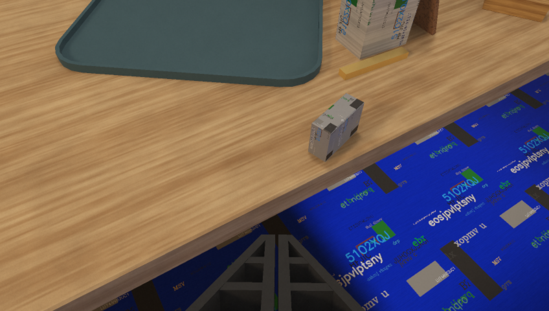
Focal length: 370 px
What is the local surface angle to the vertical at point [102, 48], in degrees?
around 90 deg
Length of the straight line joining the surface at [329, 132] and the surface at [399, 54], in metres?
around 0.185 metres
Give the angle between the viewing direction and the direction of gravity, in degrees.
around 41 deg
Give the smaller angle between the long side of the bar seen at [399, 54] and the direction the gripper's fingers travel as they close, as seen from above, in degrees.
around 30 deg
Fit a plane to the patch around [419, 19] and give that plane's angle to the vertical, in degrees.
around 19 deg
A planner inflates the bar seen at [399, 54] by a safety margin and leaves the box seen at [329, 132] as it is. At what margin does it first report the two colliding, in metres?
around 0.066 metres
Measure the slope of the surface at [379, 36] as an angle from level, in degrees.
around 90 deg
